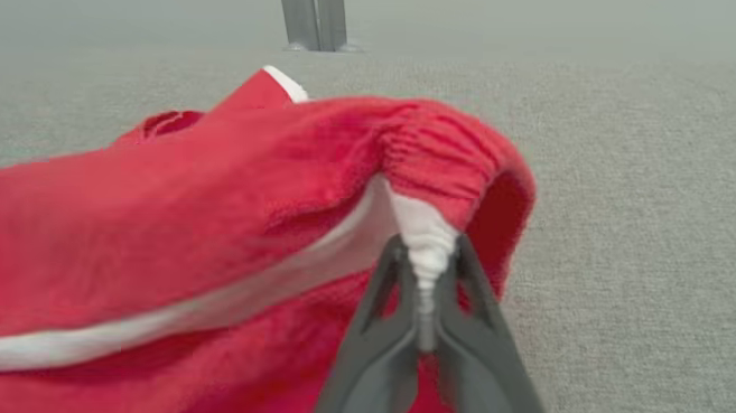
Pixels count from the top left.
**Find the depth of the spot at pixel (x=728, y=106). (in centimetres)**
I'd say 31.4 cm.

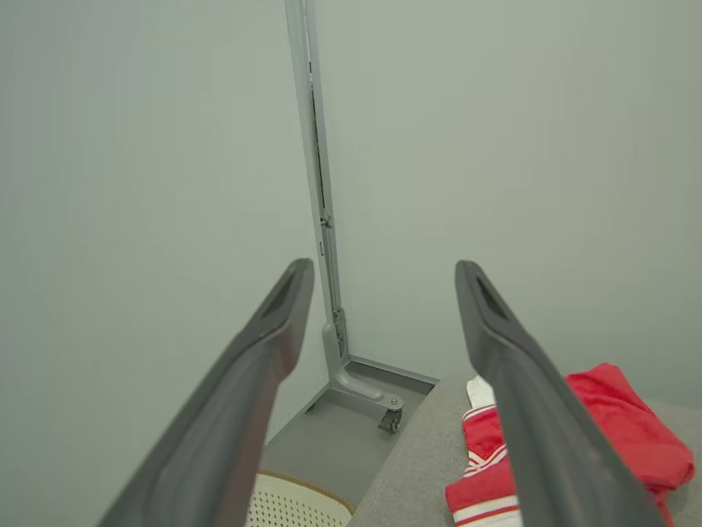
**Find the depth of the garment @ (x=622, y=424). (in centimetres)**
I'd say 36.8 cm.

